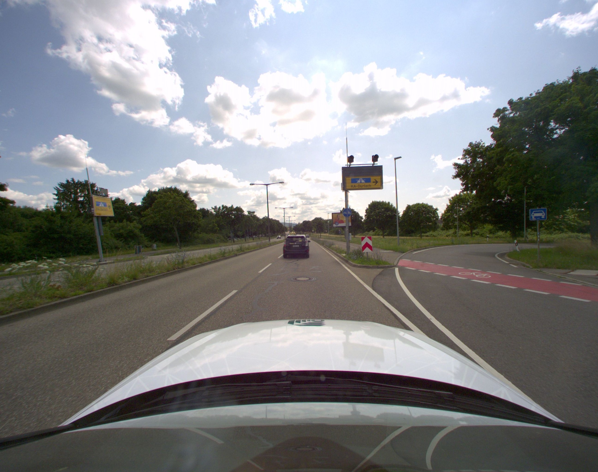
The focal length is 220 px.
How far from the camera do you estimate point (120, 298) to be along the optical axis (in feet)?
18.8

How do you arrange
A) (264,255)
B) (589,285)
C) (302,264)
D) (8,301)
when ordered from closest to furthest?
1. (8,301)
2. (589,285)
3. (302,264)
4. (264,255)

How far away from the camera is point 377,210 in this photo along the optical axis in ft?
249

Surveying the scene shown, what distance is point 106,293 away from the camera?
6.05 metres

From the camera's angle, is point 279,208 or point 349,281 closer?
point 349,281

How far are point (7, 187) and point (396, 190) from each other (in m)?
32.8

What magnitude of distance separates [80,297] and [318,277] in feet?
21.0

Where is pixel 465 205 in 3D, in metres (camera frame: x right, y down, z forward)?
(40.42, -7.11, 55.69)

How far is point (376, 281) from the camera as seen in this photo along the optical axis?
23.8 ft

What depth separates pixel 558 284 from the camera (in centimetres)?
719

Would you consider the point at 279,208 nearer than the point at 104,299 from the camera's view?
No

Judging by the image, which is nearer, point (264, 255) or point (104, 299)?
point (104, 299)

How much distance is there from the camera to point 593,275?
865 centimetres

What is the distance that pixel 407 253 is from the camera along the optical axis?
1773 cm

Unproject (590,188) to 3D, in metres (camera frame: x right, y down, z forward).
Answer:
(15.36, -2.42, 11.97)

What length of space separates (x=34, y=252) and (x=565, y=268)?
41.8 meters

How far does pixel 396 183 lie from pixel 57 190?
67.7 metres

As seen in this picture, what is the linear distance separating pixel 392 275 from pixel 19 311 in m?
9.57

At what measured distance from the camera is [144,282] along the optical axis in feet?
24.4

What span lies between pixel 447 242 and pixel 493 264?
18.1 metres

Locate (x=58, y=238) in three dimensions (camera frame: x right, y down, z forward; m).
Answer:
(-27.46, 0.45, 25.11)

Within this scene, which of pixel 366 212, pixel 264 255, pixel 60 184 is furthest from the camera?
pixel 366 212

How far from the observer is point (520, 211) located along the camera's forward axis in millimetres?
36674
